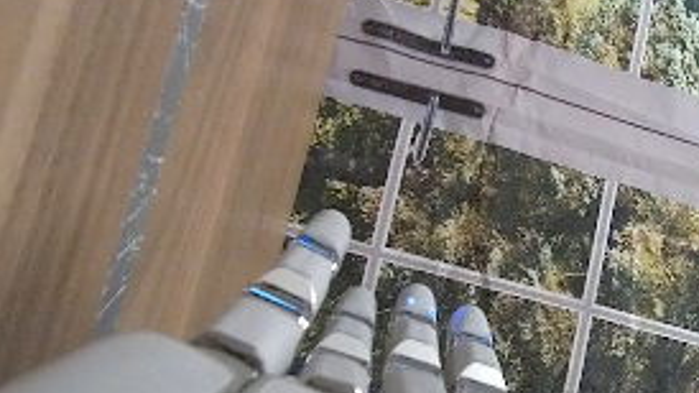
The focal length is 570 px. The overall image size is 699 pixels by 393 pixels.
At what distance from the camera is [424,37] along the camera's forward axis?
0.555 meters

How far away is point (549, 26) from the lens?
54.3 centimetres

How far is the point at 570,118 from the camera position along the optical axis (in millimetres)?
521

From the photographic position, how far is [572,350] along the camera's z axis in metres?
0.478

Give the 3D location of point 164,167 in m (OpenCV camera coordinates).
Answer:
(-0.078, -0.010, 0.287)

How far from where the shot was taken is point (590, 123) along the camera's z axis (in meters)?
0.518

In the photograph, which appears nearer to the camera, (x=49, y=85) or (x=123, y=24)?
(x=49, y=85)

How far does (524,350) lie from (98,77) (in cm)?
38.5

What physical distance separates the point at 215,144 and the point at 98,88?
0.365 feet

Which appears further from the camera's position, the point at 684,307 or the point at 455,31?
the point at 455,31

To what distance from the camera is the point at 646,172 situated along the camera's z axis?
19.83 inches

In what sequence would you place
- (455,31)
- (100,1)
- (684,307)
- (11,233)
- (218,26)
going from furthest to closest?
1. (455,31)
2. (684,307)
3. (218,26)
4. (100,1)
5. (11,233)

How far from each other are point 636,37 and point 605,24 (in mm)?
33

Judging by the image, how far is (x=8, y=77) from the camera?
0.619ft

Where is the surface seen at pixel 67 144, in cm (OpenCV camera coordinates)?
(-8.7, -1.4, 21.9)

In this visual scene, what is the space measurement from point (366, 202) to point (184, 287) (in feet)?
0.731

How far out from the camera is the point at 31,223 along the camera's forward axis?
8.22 inches

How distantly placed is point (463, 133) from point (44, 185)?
0.379 m

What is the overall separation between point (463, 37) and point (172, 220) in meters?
0.345

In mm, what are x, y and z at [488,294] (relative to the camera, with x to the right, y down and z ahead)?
(126, 82, 498)

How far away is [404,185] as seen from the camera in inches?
20.78

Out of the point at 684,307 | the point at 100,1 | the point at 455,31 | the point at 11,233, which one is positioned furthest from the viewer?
the point at 455,31

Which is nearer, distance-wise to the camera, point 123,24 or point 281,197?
point 123,24
